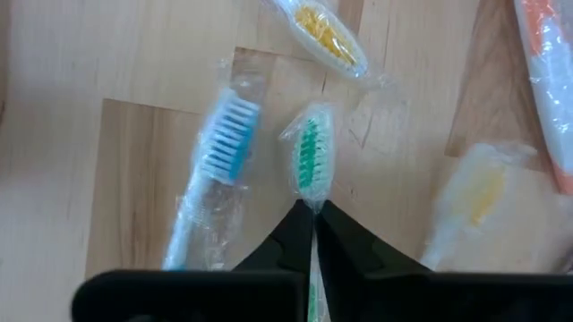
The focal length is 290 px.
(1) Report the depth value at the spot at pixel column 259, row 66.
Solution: Maybe 4.1 in.
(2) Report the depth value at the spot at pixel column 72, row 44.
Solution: Maybe 3.9 in.
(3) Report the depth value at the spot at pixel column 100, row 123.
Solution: Maybe 4.0 in.
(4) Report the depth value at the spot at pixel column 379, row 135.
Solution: Maybe 4.3 in.
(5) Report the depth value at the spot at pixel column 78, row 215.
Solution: Maybe 4.1 in.
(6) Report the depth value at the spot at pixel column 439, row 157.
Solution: Maybe 4.4 in.
